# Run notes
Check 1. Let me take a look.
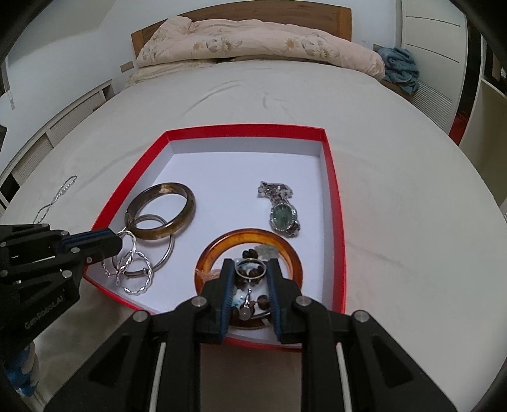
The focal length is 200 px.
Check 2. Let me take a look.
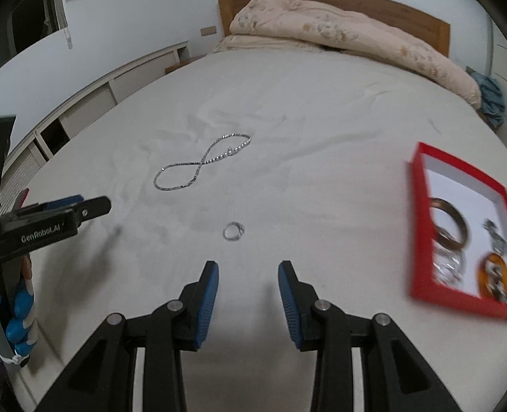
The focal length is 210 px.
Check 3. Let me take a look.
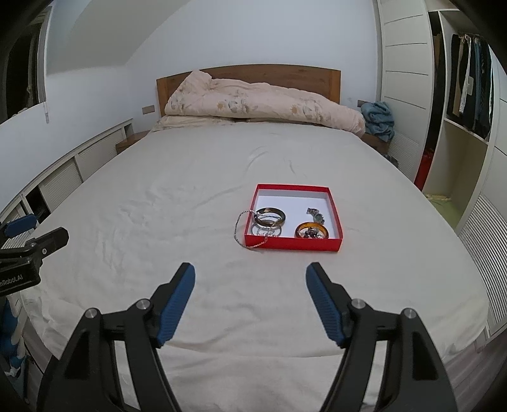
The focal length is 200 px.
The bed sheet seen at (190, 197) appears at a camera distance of 58.0 cm.
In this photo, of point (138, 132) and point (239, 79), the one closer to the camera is point (239, 79).
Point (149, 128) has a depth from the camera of 190.4 cm.
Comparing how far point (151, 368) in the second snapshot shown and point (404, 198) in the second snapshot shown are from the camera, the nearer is point (151, 368) in the second snapshot shown.
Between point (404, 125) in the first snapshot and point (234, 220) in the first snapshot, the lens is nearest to point (234, 220) in the first snapshot.
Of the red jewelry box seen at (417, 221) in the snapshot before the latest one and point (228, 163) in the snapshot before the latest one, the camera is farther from point (228, 163) in the snapshot before the latest one.
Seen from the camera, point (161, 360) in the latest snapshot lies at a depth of 21.5 cm.
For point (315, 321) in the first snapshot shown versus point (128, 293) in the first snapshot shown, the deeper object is point (128, 293) in the first snapshot shown.
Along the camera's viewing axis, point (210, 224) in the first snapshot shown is 17.1 cm out.
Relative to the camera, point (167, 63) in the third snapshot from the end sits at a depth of 94.1 cm.
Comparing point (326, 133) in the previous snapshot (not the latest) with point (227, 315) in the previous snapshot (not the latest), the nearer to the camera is point (227, 315) in the previous snapshot (not the latest).
